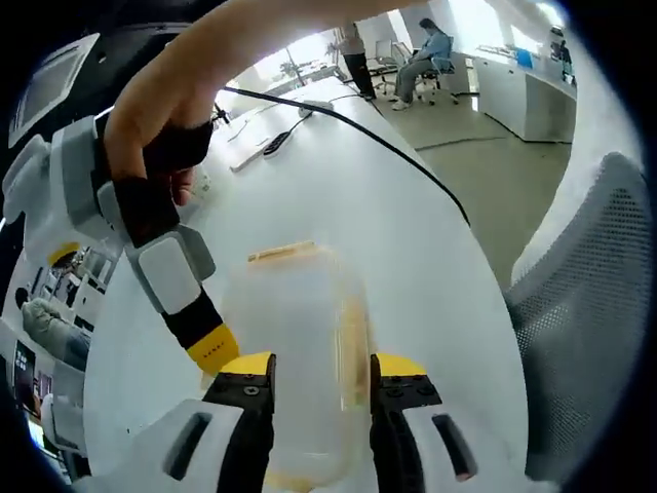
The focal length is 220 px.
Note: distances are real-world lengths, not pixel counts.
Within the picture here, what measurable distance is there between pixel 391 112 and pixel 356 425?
3.100 meters

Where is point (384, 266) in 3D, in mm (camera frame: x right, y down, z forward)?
(61, 13, 219)

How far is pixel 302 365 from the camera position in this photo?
0.616 feet

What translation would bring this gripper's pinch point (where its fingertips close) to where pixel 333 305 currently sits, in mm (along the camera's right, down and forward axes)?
(10, 2, 91)

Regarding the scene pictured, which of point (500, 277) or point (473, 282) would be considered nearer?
point (473, 282)

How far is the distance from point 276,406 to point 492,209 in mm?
1539

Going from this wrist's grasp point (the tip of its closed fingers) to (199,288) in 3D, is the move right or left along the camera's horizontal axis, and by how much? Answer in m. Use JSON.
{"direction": "left", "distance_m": 0.055}

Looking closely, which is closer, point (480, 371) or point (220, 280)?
point (480, 371)

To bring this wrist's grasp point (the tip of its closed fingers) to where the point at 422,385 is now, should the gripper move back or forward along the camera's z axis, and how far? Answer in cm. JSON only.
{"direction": "back", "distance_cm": 5.4}

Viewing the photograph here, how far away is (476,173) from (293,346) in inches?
70.17

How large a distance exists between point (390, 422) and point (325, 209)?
0.916 ft

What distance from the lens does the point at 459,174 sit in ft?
4.446

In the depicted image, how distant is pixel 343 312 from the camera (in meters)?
0.206

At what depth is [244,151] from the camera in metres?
0.637

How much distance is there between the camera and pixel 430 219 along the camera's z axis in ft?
0.760

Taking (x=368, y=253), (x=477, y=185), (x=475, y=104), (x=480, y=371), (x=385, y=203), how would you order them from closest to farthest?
(x=480, y=371), (x=368, y=253), (x=385, y=203), (x=477, y=185), (x=475, y=104)

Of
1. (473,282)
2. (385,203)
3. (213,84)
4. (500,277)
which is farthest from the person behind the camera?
(500,277)

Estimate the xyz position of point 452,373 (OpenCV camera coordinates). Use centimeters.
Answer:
(10.5, 9.9, 13.7)

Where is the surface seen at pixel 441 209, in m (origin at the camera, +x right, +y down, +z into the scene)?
(0.142, -0.055, 0.233)

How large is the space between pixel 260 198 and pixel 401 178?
257 mm

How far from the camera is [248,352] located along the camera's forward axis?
21.4 cm

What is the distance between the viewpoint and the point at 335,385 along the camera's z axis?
0.546 feet

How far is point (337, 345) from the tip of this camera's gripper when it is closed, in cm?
7.4

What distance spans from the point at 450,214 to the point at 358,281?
13.8 centimetres

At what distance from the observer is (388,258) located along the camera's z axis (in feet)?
0.734

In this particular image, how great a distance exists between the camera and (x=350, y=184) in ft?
1.046

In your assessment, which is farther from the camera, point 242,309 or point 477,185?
point 477,185
